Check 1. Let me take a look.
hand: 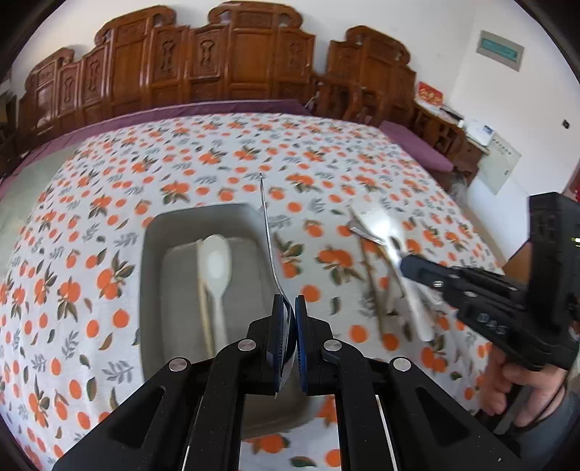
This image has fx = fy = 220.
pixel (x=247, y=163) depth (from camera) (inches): 14.9
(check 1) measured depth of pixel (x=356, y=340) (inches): 8.2
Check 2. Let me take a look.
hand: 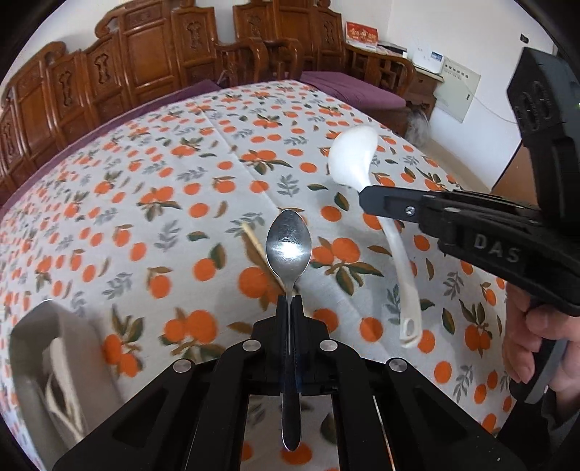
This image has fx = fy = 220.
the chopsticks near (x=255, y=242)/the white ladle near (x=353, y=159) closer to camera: white ladle
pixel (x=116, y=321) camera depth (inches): 5.6
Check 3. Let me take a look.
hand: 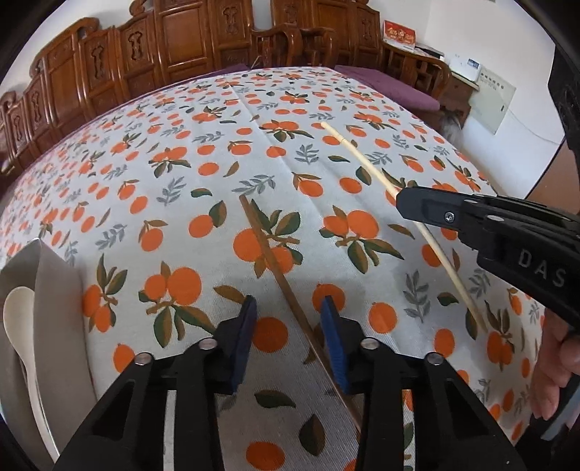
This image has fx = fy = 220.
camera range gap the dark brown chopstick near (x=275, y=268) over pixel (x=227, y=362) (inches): 2.9
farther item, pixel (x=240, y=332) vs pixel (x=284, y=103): pixel (x=284, y=103)
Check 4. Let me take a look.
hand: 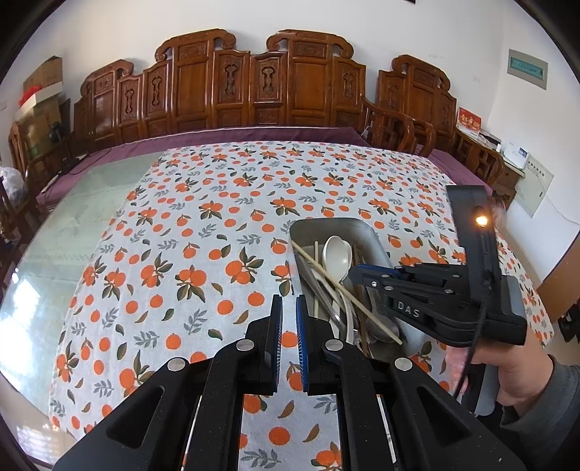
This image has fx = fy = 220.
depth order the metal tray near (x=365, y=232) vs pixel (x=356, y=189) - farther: pixel (x=356, y=189)
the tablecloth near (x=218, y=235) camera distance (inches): 13.9
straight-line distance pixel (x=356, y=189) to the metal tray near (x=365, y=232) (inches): 8.0
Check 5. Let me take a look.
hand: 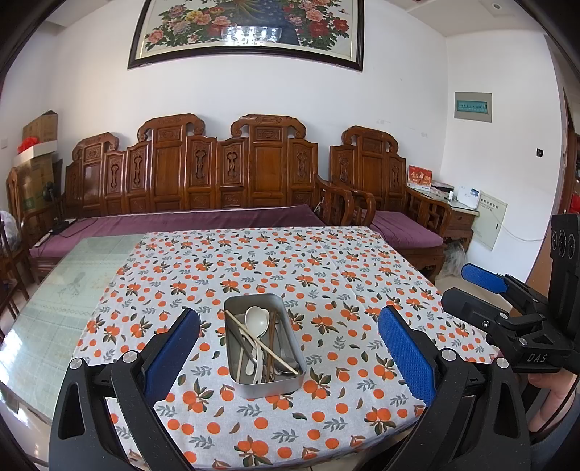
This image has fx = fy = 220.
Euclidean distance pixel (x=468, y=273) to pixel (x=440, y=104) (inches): 91.3
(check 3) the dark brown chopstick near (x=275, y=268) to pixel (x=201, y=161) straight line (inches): 5.7
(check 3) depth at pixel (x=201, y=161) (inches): 8.0
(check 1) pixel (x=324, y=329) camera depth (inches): 3.7
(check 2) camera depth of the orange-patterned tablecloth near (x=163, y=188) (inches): 9.1
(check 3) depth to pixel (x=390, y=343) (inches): 4.7
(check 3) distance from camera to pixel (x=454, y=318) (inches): 4.9
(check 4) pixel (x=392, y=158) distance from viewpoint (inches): 26.4
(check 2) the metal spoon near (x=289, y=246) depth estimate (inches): 5.4
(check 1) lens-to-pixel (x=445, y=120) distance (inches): 38.4
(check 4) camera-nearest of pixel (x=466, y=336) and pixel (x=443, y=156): pixel (x=466, y=336)
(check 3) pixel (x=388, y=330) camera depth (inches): 4.8
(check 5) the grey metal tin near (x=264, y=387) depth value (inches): 11.3
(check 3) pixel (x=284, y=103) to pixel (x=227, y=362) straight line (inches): 13.5
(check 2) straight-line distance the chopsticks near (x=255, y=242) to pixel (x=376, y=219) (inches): 5.0
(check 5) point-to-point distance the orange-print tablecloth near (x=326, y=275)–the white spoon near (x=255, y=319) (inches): 11.1
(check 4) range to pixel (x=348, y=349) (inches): 3.0
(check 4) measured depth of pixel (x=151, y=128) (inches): 42.4
